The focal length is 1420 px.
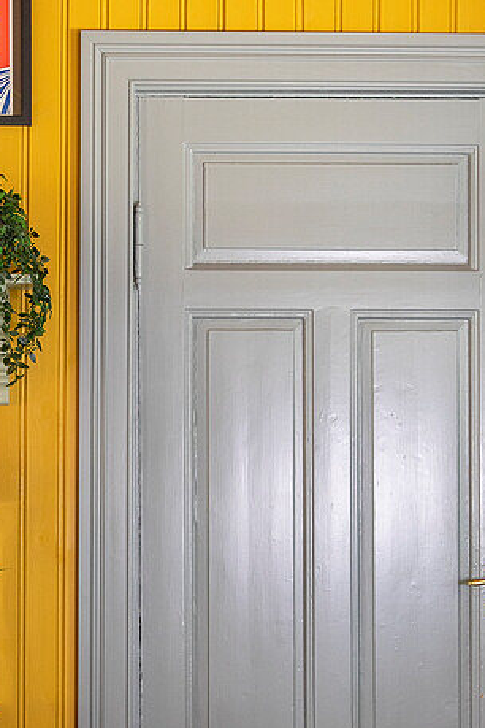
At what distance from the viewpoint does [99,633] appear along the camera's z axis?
316cm

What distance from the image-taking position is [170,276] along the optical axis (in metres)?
3.25

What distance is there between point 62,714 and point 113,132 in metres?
1.33

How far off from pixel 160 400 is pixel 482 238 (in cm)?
83

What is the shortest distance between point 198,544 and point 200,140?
93 centimetres

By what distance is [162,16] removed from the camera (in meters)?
3.26

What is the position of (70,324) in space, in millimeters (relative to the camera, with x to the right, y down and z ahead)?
(-392, -90, 3215)

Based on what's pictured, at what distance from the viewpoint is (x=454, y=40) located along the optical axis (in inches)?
130

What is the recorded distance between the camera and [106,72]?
3.23 metres

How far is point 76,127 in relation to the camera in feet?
10.6

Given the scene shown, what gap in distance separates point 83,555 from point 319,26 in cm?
132

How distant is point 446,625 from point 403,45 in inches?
52.4

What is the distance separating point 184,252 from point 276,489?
1.91 feet

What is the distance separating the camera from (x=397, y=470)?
10.8ft

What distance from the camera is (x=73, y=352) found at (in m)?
3.21

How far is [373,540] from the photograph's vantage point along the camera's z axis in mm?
3282

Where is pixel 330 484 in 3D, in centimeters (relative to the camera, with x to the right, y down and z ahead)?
(20, 28, 328)

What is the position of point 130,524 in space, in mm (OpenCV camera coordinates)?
(-253, 362, 3186)
